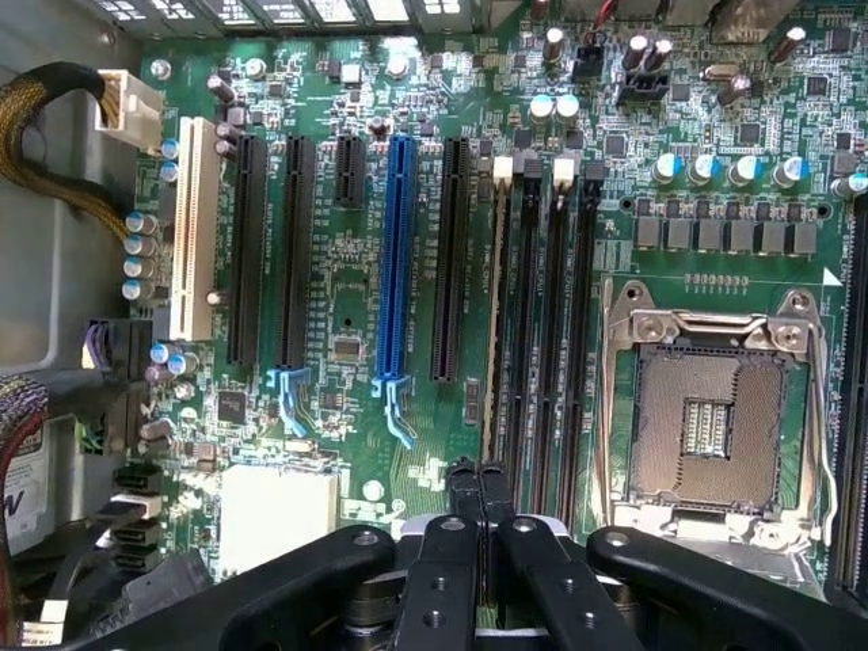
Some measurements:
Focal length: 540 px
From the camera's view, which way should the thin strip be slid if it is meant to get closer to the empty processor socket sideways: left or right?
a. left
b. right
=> b. right
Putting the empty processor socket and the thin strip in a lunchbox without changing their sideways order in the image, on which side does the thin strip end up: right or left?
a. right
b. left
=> b. left
